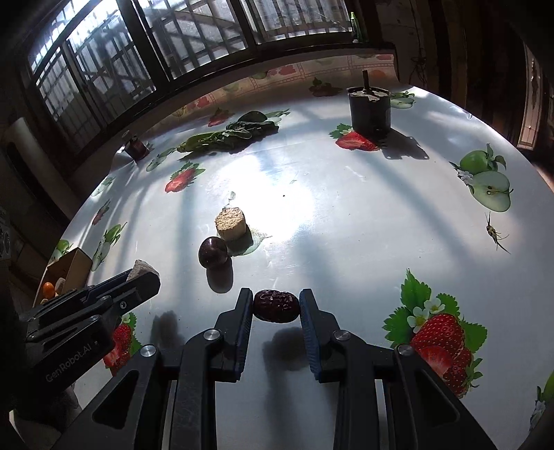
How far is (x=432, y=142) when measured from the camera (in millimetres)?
196

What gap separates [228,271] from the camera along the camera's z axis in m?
0.17

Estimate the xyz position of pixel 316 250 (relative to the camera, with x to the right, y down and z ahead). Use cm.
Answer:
(3.2, 0.8, 15.6)

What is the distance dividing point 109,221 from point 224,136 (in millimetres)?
265

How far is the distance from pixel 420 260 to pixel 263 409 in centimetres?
14.2

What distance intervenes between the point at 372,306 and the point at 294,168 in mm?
169

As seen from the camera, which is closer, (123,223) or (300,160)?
(300,160)

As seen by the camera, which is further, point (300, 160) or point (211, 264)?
point (300, 160)

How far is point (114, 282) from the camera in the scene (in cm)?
12.6

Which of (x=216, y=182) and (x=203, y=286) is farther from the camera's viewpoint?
(x=216, y=182)

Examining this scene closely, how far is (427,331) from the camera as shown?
94mm

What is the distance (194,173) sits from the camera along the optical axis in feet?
0.97

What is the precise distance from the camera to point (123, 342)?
0.15 m

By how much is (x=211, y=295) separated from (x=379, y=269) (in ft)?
0.41

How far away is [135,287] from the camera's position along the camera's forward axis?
0.12 meters

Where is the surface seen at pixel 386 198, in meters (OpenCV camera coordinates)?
(0.098, -0.035, 0.165)

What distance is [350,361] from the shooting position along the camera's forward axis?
0.198 feet

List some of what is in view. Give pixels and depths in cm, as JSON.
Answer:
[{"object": "wrinkled red date", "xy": [276, 306], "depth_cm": 10.8}]
